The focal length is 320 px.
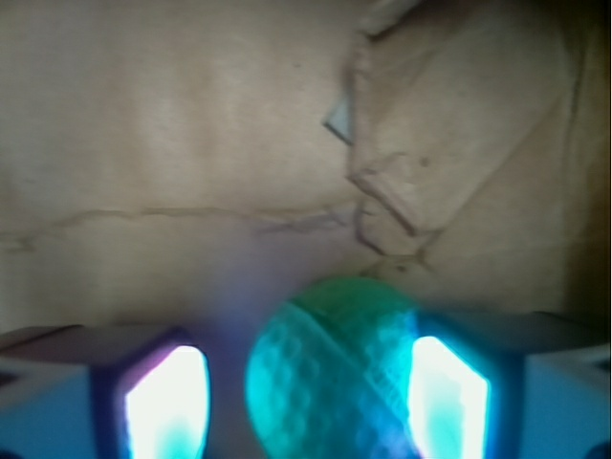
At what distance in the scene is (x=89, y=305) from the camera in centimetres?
7.3

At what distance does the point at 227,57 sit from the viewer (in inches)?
2.64

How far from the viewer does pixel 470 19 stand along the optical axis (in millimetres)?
66

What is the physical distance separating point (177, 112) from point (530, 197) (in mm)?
85

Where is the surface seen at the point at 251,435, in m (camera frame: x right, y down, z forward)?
(-0.010, 0.052, 0.079)

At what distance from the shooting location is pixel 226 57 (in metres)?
0.067

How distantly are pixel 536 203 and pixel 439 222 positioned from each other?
0.025 metres

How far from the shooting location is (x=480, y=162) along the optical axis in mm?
71

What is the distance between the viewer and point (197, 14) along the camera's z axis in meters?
0.065

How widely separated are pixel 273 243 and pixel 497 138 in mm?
57

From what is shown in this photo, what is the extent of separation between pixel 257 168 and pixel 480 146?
0.169 ft

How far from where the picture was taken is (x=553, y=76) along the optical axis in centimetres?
6.7

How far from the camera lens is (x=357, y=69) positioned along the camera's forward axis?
0.067 metres

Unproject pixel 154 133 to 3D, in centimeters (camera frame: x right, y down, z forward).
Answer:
(-3.0, -2.2, 6.9)
